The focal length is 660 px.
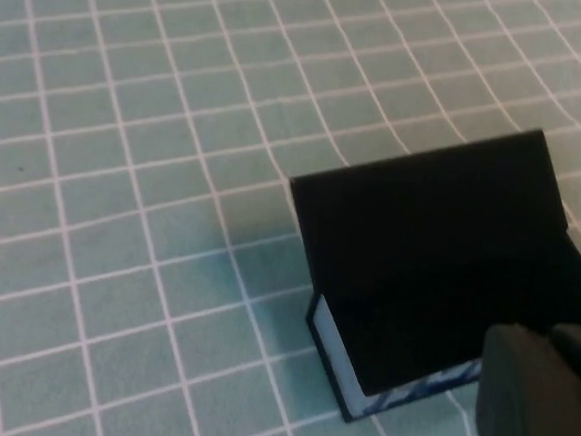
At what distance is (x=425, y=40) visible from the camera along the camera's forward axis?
0.563m

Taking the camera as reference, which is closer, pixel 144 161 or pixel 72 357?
pixel 72 357

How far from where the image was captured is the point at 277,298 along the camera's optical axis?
16.08 inches

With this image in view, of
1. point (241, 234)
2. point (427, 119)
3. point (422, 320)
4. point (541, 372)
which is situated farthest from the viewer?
point (427, 119)

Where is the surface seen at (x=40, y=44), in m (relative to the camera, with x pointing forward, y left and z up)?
(0.514, 0.191, 0.132)

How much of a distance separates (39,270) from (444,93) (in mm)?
328

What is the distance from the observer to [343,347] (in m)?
0.355

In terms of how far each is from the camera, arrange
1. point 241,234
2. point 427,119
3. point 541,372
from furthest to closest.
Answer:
point 427,119, point 241,234, point 541,372

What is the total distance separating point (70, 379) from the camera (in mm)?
367

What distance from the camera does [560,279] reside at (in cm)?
38.6

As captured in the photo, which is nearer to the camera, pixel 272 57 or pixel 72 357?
pixel 72 357

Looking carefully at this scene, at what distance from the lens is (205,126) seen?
484mm

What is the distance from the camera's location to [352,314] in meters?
0.362

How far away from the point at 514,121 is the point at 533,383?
46.0 cm

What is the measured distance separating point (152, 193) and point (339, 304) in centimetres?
15.7

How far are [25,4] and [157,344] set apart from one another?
1.042 ft

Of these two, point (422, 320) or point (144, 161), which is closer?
point (422, 320)

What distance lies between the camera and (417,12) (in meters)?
0.583

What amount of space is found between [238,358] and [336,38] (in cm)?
29.4

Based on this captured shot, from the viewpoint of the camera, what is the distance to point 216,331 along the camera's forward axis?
1.284ft

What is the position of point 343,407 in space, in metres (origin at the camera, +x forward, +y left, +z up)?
(0.370, -0.030, -0.106)

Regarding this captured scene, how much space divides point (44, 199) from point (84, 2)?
198 millimetres

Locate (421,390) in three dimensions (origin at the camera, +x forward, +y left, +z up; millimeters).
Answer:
(365, -72, -95)
